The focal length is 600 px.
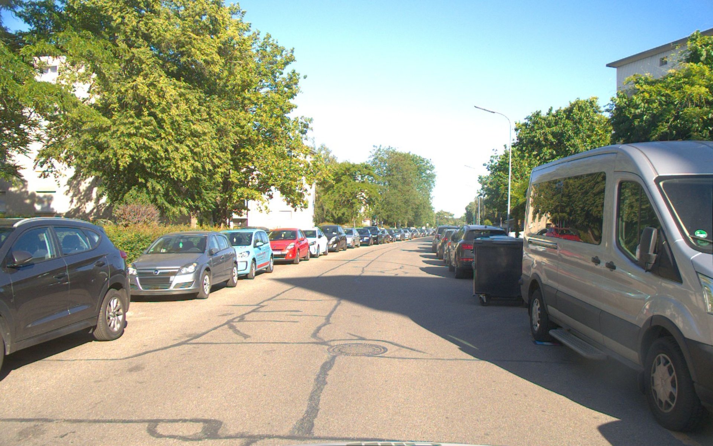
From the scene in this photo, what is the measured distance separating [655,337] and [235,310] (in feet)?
26.4

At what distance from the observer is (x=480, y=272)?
478 inches

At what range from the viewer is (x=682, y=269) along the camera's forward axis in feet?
15.5

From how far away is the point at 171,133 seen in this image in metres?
32.2

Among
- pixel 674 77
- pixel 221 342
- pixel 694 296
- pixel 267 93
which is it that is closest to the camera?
pixel 694 296

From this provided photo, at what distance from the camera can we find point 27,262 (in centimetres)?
656

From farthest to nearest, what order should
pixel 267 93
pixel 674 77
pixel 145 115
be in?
pixel 267 93
pixel 145 115
pixel 674 77

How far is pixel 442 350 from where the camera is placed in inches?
299

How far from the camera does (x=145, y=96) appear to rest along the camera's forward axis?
3226cm

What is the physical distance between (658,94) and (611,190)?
8738 mm

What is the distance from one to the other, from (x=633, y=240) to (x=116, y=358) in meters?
5.99

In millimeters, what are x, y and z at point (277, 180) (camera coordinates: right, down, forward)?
(-6394, -2824, 45283)

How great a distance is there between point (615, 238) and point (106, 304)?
6.46 meters

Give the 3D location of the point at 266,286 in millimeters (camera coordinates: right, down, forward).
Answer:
(-2586, 1732, 16228)

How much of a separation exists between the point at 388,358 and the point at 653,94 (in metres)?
9.81

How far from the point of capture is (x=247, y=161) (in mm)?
51500

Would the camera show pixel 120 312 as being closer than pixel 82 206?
Yes

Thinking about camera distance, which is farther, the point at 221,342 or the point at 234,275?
the point at 234,275

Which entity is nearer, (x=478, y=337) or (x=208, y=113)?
(x=478, y=337)

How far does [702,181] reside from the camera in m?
5.39

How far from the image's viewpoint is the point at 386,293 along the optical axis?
1405 cm

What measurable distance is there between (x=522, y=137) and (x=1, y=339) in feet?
84.0

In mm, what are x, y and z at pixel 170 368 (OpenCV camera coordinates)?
(-2126, 1576, 6644)
